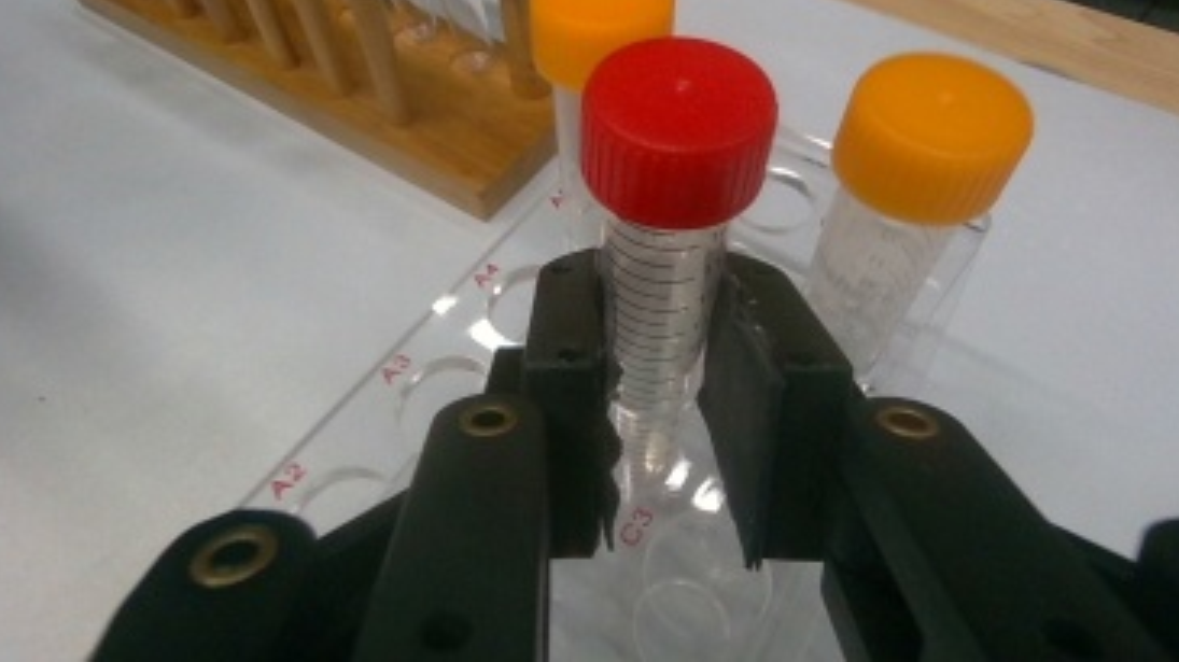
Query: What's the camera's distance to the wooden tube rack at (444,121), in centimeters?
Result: 24.2
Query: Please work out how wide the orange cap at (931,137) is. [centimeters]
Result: 2.0
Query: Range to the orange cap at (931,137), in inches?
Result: 3.1
